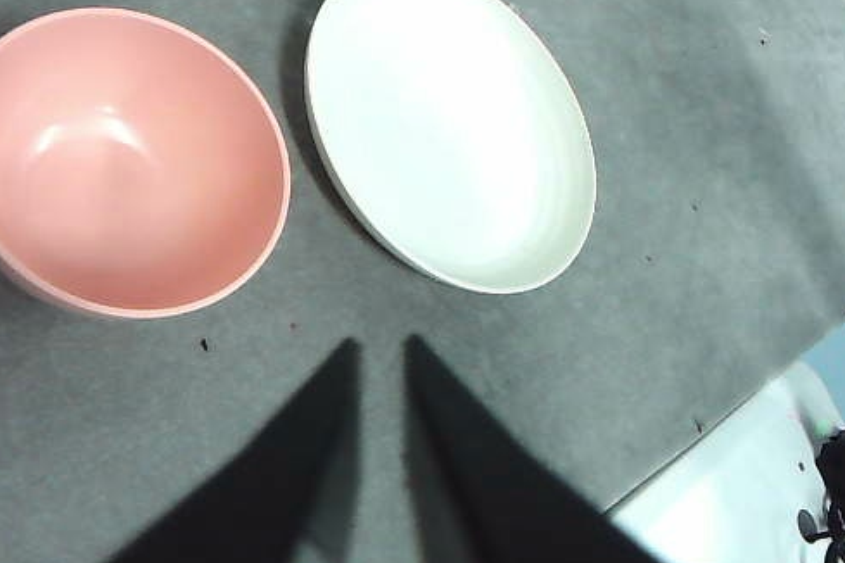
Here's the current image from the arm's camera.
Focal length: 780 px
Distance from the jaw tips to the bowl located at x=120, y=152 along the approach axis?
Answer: 8.4 inches
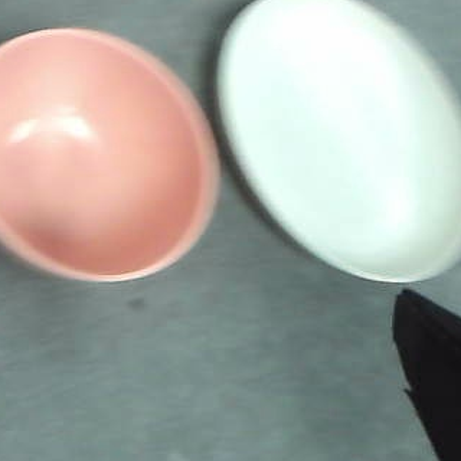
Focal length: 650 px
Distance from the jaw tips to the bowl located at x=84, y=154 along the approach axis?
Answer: 8.5 inches
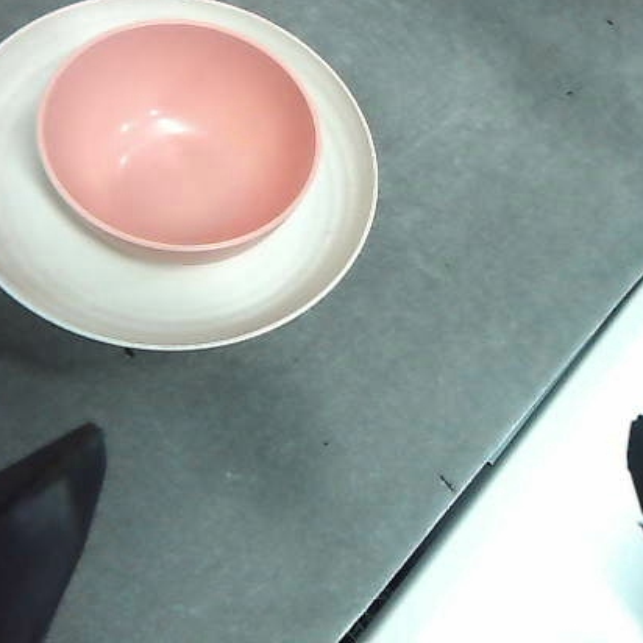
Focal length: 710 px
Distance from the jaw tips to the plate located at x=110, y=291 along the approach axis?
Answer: 7.8 inches
